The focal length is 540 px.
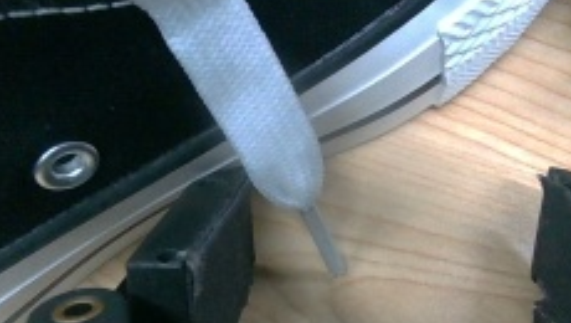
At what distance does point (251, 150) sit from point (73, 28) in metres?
0.028

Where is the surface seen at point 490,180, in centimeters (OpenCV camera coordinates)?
(4.6, 0.4, 11.6)

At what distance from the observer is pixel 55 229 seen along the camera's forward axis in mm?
80

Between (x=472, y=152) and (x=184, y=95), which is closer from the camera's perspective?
(x=184, y=95)

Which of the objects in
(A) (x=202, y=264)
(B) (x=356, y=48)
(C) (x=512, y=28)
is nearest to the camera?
(A) (x=202, y=264)

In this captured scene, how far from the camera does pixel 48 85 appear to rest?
6.8cm

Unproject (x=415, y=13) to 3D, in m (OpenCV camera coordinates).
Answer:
(0.025, -0.028, 0.103)

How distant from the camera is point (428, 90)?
4.67 inches

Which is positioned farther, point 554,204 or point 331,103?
point 331,103

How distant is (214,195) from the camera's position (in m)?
0.081

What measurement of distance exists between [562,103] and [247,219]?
0.284 ft

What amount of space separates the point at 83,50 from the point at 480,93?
0.310ft

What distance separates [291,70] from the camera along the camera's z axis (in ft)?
0.309

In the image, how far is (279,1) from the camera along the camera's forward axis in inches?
3.46

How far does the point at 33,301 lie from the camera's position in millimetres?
92

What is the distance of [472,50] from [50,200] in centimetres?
8.7

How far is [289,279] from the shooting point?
108 millimetres

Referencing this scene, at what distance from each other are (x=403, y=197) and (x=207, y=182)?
0.049 m

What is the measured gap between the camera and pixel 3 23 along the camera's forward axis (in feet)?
0.201

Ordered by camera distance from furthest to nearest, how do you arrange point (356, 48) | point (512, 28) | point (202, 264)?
point (512, 28) → point (356, 48) → point (202, 264)

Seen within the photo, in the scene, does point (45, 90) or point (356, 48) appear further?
point (356, 48)

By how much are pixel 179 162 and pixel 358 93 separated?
0.039 m

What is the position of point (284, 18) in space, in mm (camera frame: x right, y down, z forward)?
(0, -23, 89)
